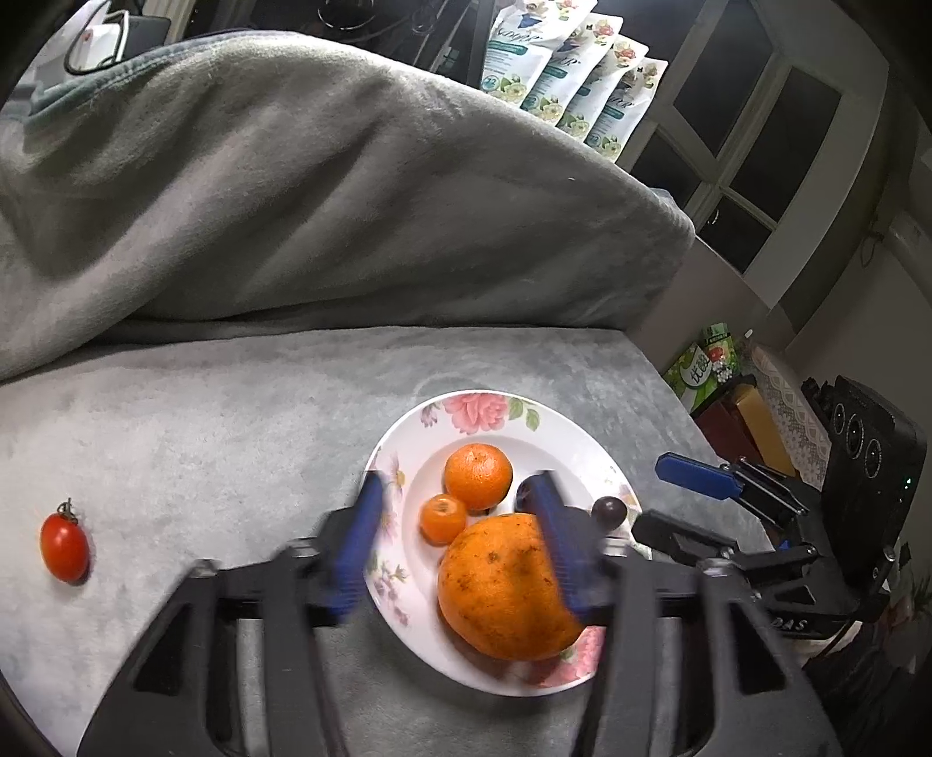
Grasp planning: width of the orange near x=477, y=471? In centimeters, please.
Somewhere near 3.6cm.
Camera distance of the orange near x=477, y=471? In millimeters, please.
Around 183mm.
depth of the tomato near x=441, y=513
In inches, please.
Roughly 6.6in from the viewpoint.
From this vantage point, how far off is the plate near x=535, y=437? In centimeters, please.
The plate near x=535, y=437 sits about 23.5cm away.
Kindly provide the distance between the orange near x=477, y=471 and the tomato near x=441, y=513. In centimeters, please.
About 3.0cm apart.
